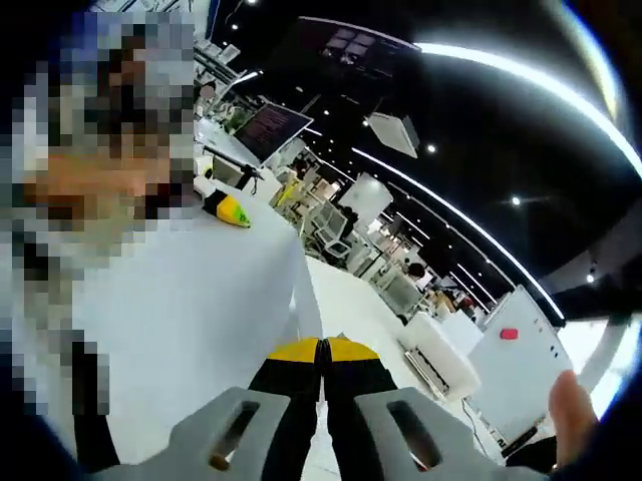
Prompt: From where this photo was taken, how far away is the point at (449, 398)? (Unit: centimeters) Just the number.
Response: 53.6

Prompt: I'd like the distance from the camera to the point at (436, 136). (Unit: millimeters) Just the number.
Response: 2588

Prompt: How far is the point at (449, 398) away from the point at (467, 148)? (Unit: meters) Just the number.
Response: 3.019

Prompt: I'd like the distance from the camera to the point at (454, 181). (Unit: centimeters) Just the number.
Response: 320.3

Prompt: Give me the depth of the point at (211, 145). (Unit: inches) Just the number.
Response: 18.9

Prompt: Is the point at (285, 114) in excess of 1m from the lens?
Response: Nope.

